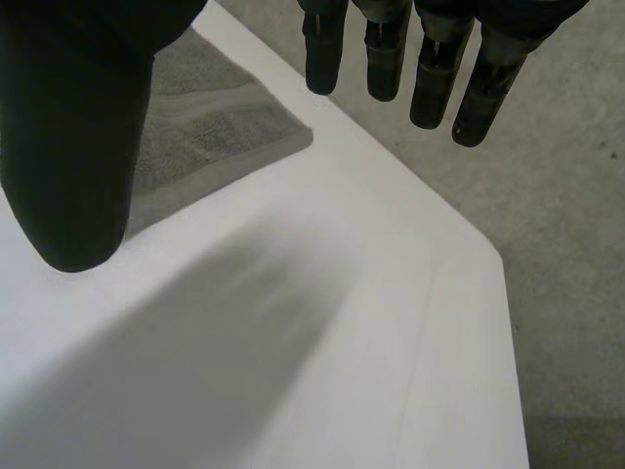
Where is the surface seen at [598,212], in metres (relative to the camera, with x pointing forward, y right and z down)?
(0.582, 0.441, -0.029)

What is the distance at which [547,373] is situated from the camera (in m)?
0.732

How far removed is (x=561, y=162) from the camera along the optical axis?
1.882 ft

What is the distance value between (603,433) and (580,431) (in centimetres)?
3.6

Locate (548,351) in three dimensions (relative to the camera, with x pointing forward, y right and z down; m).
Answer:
(0.709, 0.445, 0.223)

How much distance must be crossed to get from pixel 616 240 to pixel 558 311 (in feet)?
0.503

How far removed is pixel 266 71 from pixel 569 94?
0.441 metres

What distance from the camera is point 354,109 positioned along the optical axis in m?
0.655

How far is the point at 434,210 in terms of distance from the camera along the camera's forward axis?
599 mm

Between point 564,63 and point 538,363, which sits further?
point 538,363

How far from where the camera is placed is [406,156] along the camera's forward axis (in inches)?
25.75

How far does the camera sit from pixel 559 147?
56.6 cm

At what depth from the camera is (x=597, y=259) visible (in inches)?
23.97

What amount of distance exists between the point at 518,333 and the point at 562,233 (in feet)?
0.698

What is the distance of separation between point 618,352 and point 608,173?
326 mm

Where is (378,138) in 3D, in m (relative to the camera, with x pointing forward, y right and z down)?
(0.659, 0.119, -0.159)

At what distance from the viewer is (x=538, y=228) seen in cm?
62.3

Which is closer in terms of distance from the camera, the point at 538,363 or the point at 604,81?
the point at 604,81

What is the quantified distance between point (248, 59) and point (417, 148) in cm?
30.6

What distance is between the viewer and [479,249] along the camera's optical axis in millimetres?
599
